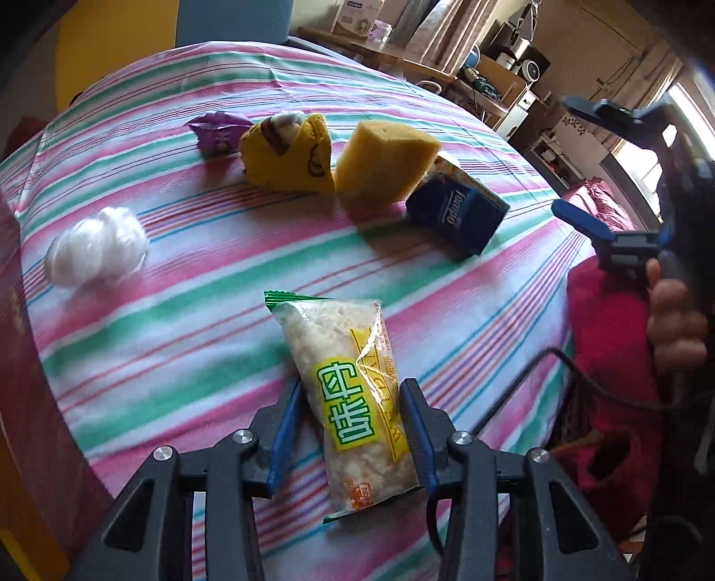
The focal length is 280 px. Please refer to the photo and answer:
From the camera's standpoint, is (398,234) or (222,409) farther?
(398,234)

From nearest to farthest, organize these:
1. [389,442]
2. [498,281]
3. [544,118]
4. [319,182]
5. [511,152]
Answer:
[389,442]
[319,182]
[498,281]
[511,152]
[544,118]

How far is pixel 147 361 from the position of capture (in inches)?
4.29

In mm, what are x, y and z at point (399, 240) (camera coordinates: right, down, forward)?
(36, -54, 202)

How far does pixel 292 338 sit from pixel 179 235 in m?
0.108

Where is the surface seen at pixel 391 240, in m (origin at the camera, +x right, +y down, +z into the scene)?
(0.029, -0.054, 0.199)

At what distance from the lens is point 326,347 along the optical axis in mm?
113

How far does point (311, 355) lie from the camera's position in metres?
0.112

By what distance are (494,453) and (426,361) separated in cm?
9.0

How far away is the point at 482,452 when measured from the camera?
0.069m

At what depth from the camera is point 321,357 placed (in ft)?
0.364

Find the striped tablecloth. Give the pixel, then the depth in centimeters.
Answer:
[179, 322], 12.5 centimeters

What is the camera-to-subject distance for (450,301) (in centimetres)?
18.9

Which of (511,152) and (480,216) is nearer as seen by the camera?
(480,216)

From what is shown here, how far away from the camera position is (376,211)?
209mm

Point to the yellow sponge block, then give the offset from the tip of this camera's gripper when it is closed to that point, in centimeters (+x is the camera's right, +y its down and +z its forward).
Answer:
[384, 163], offset (2.4, -14.2, 4.7)

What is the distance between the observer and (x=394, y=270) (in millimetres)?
186

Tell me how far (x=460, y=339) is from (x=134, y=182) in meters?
0.280

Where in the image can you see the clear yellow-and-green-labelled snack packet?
(349, 393)

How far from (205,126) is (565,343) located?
38.2cm
